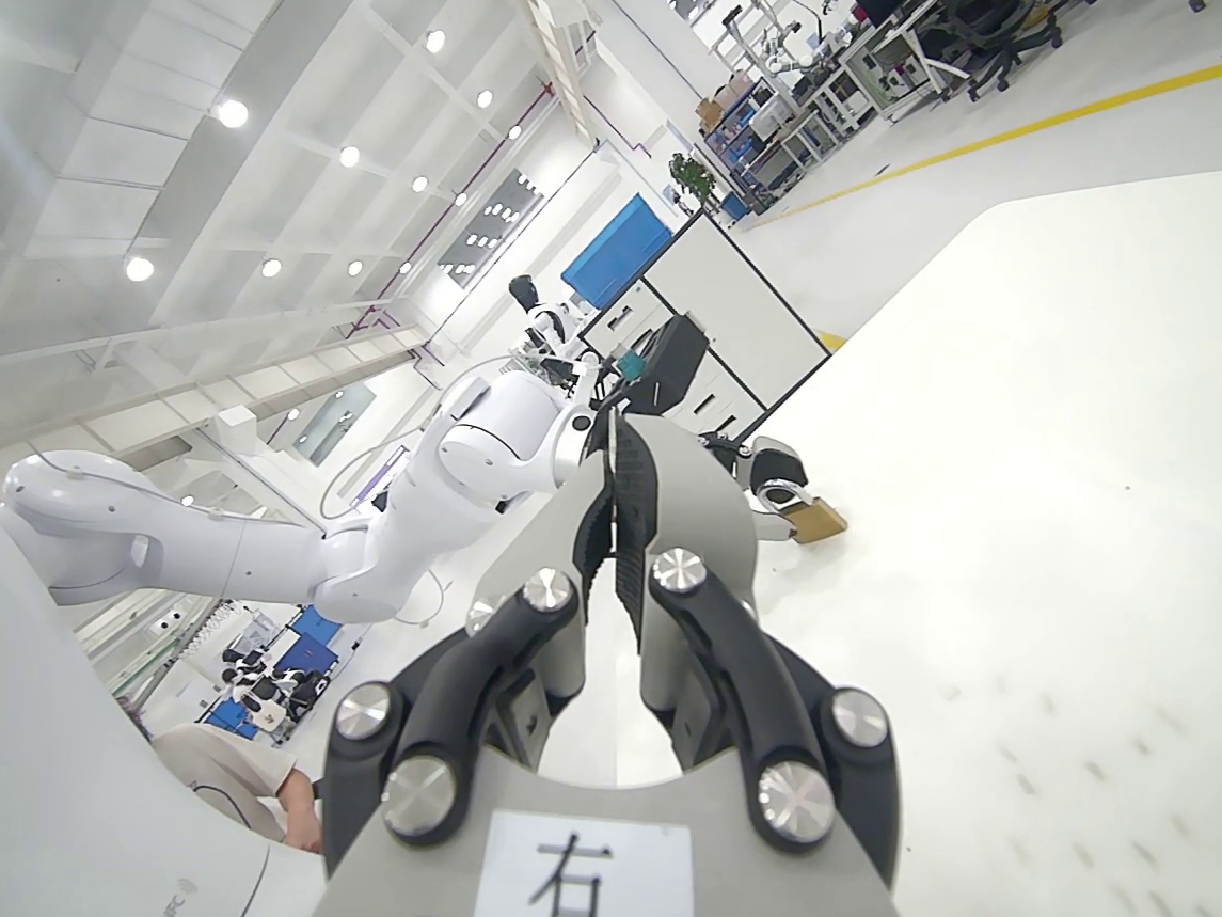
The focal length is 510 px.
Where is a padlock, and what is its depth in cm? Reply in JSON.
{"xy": [811, 517], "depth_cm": 36.9}
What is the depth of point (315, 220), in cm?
480.2
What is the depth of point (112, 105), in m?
2.643
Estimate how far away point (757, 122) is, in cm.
549.3
